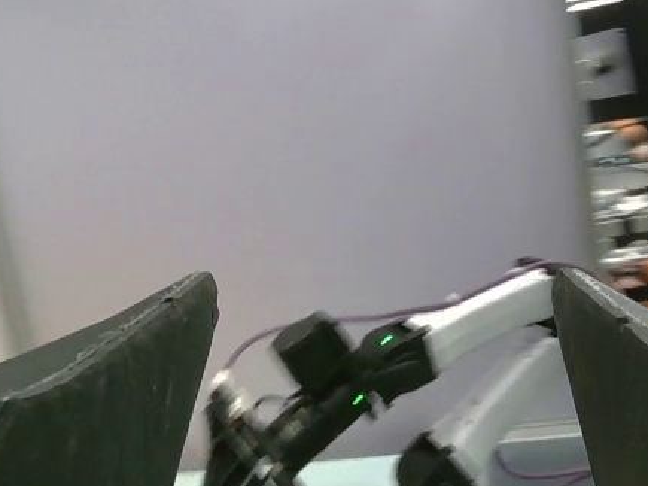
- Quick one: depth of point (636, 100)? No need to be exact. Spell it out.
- ninety-four centimetres
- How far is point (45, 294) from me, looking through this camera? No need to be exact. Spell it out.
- one hundred fourteen centimetres
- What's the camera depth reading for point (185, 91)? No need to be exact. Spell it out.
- one hundred centimetres
